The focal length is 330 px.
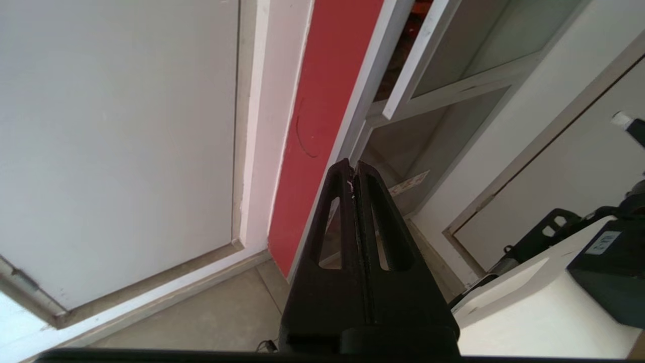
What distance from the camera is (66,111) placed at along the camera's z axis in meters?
0.510

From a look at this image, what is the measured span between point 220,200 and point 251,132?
0.256m

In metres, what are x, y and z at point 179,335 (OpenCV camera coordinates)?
(-0.491, 0.515, 1.126)

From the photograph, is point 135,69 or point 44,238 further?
point 44,238

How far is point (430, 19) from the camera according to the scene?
44.6 cm

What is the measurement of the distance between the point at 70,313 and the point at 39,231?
0.400 meters

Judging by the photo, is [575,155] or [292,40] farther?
[575,155]

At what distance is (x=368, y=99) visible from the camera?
56.6 cm

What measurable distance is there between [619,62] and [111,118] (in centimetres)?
110.2

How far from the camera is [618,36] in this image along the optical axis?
748 millimetres

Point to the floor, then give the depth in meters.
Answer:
(201,312), 1.184 meters

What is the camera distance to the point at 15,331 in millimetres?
772

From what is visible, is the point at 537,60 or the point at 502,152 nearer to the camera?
the point at 537,60

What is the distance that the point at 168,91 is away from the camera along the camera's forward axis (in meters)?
0.581

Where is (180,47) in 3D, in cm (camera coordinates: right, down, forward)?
(-23.4, -22.8, 54.0)

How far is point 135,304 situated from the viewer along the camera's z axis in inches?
40.05

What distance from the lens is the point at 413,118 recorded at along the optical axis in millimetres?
713

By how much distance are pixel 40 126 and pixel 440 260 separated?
1412mm
